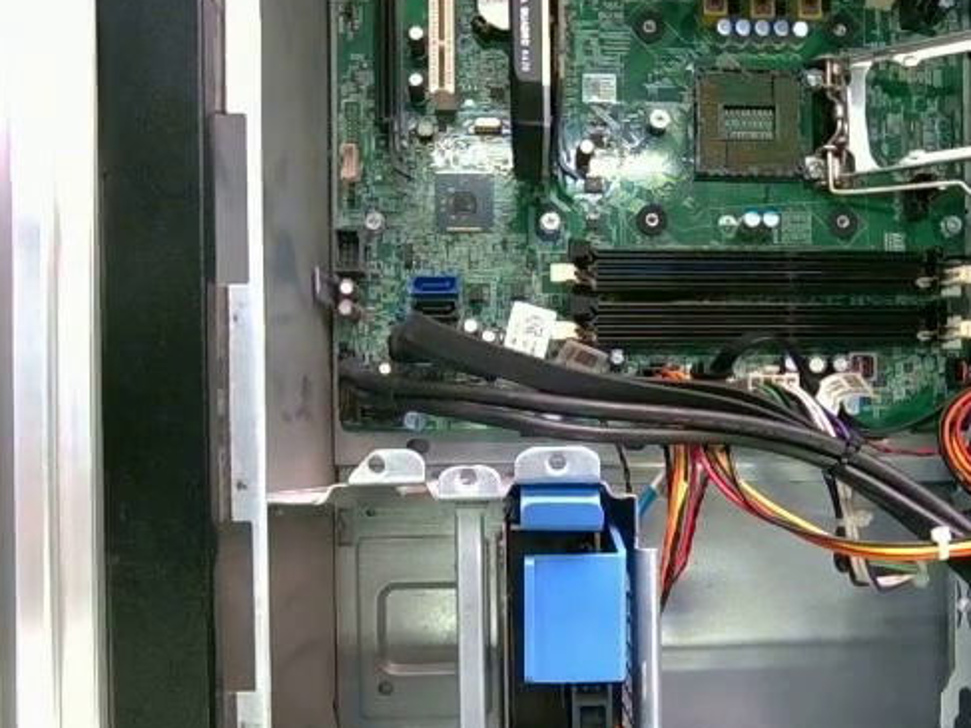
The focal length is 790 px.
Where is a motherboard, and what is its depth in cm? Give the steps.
Pixel: (577, 170)
Opposite edges: (335, 207), (964, 207)
Size in pixels = 964 − 335 = 629 px
Physical size ≈ 24.3 cm
Depth = focal length × physical size ÷ size in pixels = 790 × 24.3 ÷ 629 = 30.5 cm
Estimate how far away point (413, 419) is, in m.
0.294
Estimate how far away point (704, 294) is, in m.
0.300
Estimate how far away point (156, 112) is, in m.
0.140
